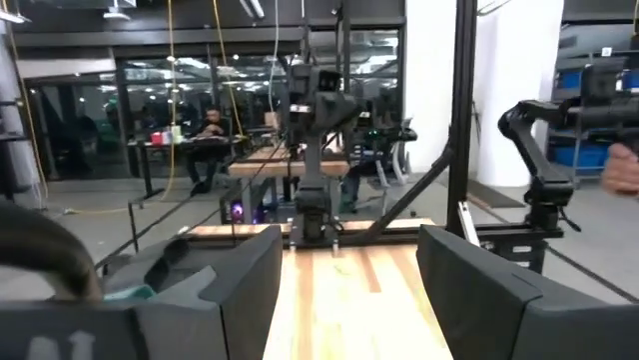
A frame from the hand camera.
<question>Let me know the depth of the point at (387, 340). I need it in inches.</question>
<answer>19.5 inches</answer>
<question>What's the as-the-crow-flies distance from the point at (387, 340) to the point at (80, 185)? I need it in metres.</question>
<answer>5.661 metres</answer>
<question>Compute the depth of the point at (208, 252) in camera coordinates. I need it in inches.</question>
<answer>25.5 inches</answer>
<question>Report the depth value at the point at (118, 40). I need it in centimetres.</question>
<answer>431.2 centimetres</answer>
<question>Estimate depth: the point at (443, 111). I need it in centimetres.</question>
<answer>419.3 centimetres</answer>
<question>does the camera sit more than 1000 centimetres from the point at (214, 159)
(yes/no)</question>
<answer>no</answer>
